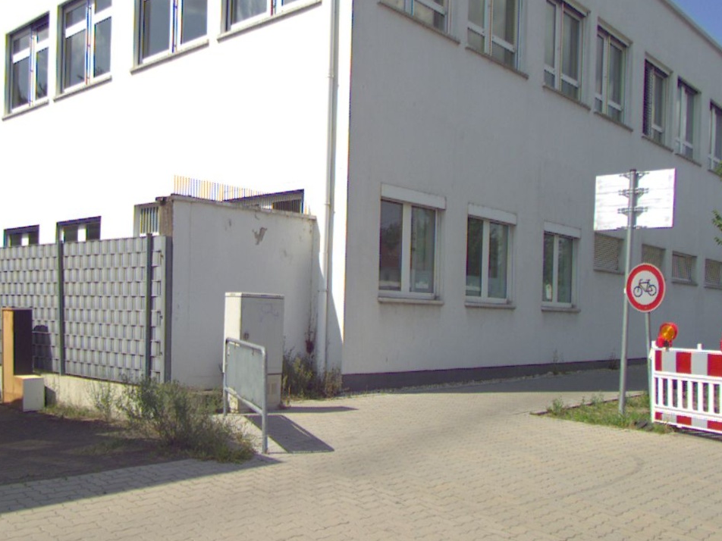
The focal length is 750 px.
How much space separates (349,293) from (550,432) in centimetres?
395

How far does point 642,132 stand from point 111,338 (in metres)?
16.3

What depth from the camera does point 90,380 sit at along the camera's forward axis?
10653mm

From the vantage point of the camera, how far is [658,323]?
75.2ft

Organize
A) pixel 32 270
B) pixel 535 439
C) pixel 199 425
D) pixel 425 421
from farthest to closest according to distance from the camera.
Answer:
pixel 32 270 > pixel 425 421 > pixel 535 439 > pixel 199 425

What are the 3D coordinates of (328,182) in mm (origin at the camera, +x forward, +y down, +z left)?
(12022, -1316, 545)

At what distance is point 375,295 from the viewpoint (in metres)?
12.4

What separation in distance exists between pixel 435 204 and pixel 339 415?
591cm

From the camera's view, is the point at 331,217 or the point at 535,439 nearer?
the point at 535,439

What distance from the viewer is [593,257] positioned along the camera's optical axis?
762 inches

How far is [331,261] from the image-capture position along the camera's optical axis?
1203cm

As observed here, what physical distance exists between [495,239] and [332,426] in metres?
10.3

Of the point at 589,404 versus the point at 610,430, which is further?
the point at 589,404

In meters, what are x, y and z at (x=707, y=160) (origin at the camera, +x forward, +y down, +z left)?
(26.13, -3.24, -10.52)

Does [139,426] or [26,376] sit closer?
[139,426]

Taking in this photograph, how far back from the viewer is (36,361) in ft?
38.6

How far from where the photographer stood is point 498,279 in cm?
1605

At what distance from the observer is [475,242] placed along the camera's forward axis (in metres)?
17.7

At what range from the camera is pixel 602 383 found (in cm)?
1560

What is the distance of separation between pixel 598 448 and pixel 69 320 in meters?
7.63

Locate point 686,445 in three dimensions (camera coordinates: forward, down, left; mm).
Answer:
(8917, 1848, -3460)

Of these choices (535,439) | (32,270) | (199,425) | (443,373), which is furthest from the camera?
(443,373)

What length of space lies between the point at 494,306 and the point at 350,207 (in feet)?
15.7
